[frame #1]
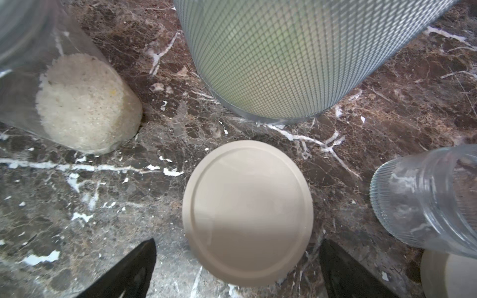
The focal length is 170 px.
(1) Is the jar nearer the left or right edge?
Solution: left
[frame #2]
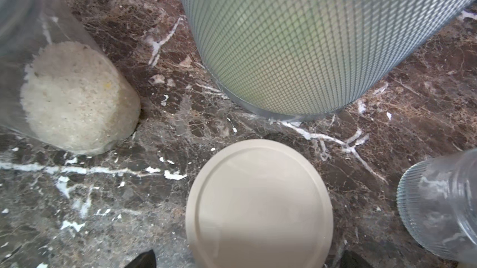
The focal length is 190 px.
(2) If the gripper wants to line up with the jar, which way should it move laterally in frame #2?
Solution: left
